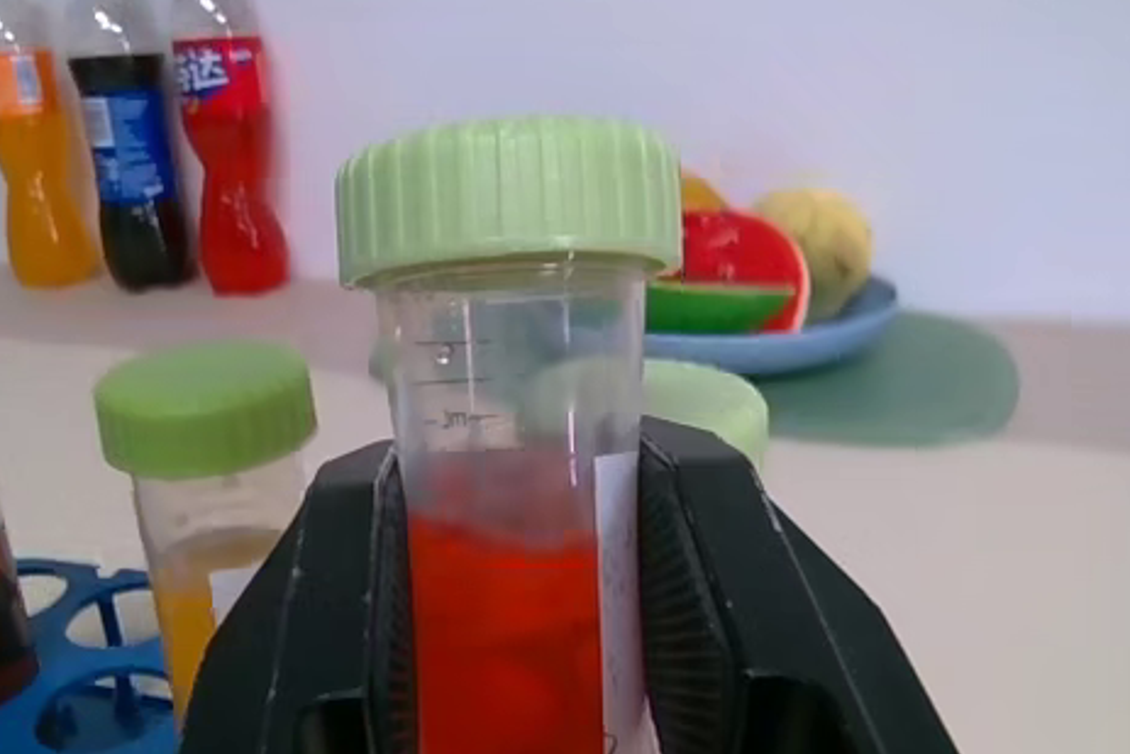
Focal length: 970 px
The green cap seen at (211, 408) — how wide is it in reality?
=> 1.3 in
